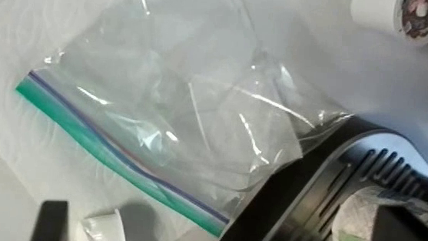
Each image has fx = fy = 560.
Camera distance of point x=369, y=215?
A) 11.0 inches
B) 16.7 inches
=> B
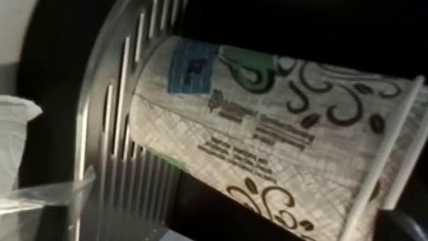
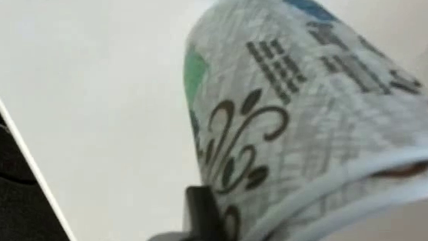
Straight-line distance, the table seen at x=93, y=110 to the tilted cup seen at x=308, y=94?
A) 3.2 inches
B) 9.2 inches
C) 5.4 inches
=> C
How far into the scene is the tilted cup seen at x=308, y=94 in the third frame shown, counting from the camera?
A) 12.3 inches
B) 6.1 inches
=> B
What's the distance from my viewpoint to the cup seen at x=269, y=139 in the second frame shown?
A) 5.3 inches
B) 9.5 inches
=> B
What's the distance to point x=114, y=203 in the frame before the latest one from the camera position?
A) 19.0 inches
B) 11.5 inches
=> B
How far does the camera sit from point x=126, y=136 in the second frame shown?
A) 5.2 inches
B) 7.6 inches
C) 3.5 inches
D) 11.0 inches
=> D
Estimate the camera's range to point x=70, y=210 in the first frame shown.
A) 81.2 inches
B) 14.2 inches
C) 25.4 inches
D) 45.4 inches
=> B
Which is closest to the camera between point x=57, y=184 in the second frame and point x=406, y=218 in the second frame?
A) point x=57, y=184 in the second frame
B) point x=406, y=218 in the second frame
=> B
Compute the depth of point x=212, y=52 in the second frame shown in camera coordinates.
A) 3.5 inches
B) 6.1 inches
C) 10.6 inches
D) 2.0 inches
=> C
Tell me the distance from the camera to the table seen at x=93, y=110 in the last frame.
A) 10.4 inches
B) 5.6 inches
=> A
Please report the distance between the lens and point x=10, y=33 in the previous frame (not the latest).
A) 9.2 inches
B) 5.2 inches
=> A
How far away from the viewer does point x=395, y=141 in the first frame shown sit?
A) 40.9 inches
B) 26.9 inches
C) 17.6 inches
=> C
